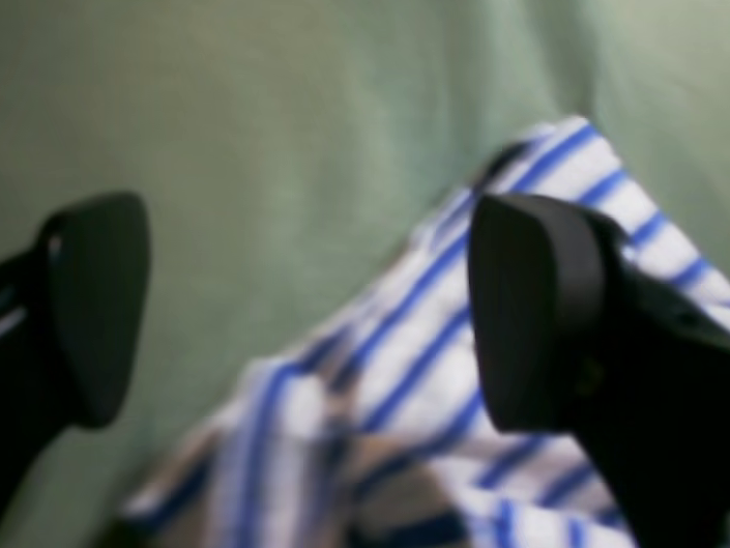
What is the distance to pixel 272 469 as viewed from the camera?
14.3cm

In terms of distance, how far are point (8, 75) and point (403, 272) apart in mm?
133

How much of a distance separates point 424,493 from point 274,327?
5.9 cm

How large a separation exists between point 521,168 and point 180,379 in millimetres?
129

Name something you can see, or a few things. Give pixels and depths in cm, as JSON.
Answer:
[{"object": "table", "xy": [264, 40], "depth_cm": 18.6}]

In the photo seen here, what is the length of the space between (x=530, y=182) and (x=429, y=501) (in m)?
0.107

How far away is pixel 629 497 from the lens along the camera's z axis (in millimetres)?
76

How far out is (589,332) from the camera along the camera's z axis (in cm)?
7.8

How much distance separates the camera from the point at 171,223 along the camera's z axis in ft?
0.519

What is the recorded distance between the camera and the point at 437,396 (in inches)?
6.35

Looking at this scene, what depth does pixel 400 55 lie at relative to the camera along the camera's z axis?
0.649ft

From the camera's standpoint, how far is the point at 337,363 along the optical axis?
0.517 ft

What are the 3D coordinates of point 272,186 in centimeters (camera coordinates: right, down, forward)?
(-2.8, -2.7, 17.0)

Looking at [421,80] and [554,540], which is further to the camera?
[421,80]

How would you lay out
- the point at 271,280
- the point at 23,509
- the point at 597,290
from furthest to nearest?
the point at 271,280 > the point at 23,509 > the point at 597,290

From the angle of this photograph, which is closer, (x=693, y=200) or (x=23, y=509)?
(x=23, y=509)

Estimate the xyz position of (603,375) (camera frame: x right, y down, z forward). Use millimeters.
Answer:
(32, 14, 80)

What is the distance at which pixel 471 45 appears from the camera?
8.15 inches
